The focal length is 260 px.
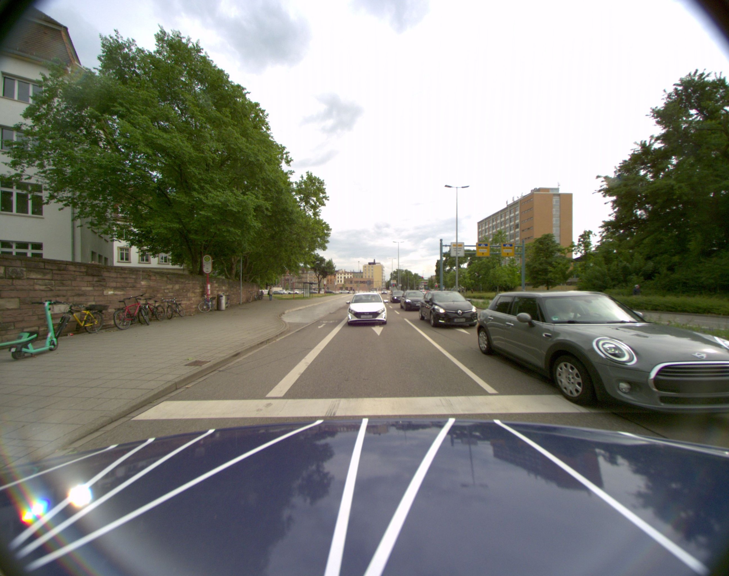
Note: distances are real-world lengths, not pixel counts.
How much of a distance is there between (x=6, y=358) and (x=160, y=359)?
3348 mm

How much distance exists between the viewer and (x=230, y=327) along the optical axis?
10791 mm

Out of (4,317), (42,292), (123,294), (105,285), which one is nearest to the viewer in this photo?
(4,317)

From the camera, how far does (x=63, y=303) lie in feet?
25.0

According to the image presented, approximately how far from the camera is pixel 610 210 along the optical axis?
85.1 ft

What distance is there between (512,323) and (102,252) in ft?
96.7

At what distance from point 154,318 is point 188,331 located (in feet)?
8.81

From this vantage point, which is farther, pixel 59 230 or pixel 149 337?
pixel 59 230

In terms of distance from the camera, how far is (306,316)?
1702 cm

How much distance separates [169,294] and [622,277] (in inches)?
1717

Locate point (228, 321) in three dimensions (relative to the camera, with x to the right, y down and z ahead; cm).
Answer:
(-686, 151, 1279)

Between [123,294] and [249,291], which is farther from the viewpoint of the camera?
[249,291]

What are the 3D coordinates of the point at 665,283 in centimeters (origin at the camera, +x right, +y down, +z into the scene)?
(2588, -65, 2212)

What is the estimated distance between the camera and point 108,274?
9131 millimetres

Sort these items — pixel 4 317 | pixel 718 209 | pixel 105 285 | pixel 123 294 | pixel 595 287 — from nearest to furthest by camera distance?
pixel 4 317 < pixel 105 285 < pixel 123 294 < pixel 718 209 < pixel 595 287

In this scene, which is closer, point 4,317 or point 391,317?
point 4,317

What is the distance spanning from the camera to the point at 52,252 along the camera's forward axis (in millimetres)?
15612

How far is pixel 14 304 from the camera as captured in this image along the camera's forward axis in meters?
6.40

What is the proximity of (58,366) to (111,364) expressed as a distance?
3.09 ft

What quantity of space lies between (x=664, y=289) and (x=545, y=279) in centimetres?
2258

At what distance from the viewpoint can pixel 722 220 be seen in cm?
1982

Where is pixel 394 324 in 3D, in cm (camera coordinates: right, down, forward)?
(136, 159, 1220)

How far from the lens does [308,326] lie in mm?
12220
